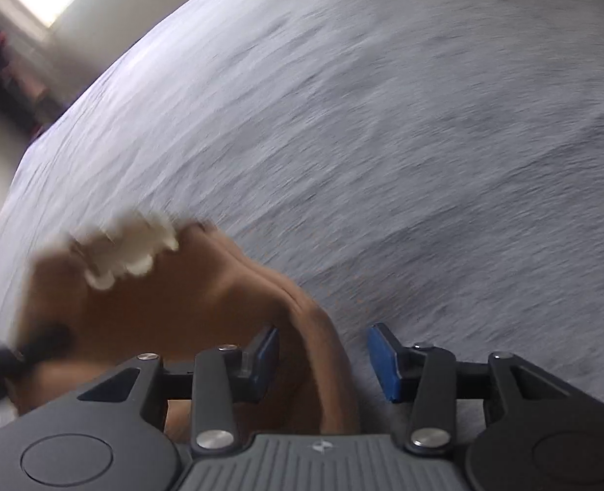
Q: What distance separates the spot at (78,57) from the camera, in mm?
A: 1943 mm
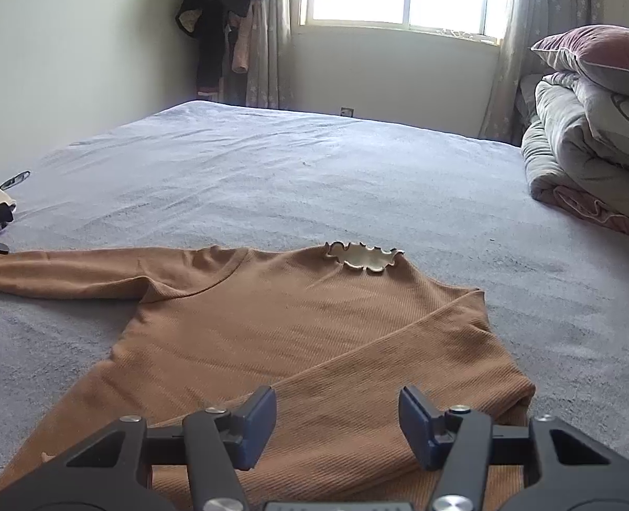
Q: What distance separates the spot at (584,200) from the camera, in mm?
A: 684 mm
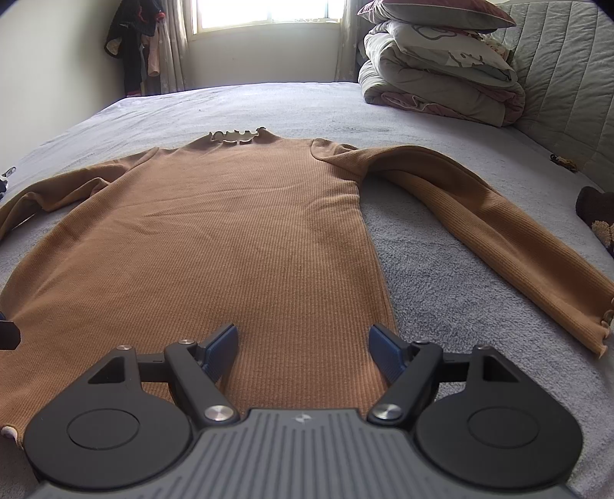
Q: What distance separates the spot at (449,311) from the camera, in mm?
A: 168 mm
